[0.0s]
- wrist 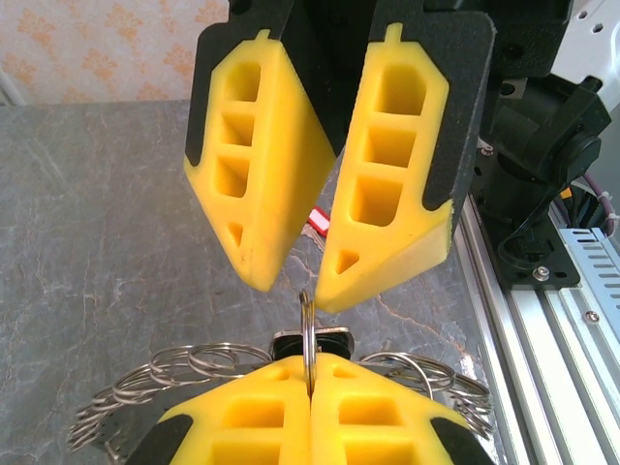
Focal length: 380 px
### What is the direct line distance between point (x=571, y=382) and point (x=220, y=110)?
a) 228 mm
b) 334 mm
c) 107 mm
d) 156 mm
b

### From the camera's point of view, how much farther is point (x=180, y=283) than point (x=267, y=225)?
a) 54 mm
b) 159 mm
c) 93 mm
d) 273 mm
d

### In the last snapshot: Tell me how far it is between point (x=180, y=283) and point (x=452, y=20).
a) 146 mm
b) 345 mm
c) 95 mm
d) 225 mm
b

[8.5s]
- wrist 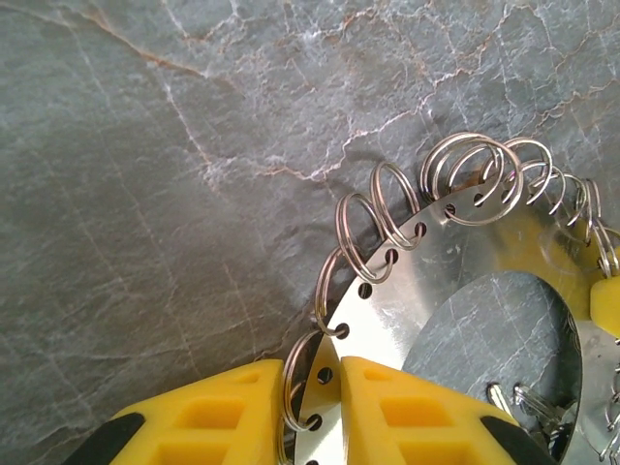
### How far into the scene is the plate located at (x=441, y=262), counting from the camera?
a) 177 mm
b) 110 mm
b

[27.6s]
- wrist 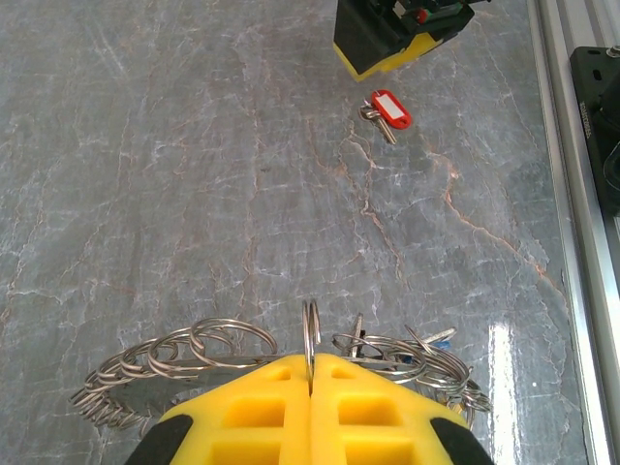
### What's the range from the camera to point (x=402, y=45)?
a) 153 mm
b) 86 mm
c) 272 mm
c

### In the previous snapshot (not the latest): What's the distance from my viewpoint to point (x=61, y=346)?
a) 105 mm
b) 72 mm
b

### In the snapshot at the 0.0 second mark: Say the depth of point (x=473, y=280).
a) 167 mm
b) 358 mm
b

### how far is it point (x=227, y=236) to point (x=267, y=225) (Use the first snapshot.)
11 mm.

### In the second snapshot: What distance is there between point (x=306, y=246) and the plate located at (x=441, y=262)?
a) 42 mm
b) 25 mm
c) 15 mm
a

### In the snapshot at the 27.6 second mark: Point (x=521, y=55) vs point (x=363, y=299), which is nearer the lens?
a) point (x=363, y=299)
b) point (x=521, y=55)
a

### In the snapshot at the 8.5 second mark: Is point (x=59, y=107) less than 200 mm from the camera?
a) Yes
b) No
a

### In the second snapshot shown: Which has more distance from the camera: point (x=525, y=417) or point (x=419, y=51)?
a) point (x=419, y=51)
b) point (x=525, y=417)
b

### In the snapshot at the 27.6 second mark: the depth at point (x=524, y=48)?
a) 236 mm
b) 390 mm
b

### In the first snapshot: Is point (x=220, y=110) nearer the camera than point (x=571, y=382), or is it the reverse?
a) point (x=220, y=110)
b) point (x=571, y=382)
a

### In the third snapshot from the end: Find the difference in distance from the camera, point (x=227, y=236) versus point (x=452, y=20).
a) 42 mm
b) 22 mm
b

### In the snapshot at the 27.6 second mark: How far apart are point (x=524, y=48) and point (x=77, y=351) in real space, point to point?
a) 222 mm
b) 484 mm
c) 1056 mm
b

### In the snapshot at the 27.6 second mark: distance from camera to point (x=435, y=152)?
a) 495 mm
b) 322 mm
b

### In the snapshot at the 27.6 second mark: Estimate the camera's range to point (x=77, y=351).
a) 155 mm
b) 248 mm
b

